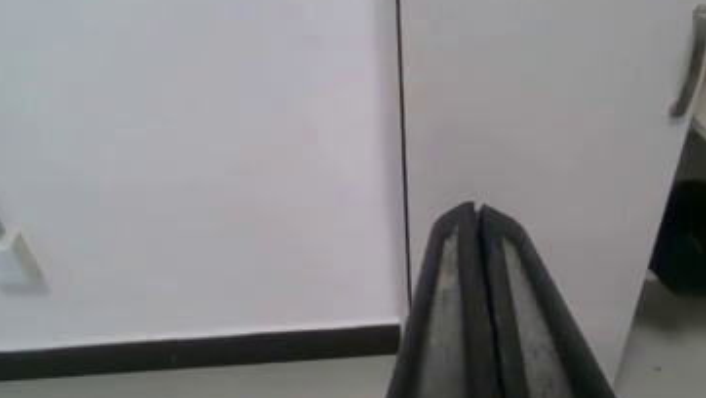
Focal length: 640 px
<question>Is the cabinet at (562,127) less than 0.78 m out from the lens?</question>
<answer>yes</answer>
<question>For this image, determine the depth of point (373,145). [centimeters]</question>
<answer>88.1 cm</answer>
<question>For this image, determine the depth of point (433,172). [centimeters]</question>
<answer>56.7 cm</answer>
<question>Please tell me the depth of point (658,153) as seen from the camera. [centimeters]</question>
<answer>56.4 cm</answer>
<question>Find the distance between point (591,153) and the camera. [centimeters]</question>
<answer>56.2 cm</answer>
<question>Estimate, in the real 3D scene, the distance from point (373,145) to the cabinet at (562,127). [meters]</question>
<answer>0.368 m</answer>
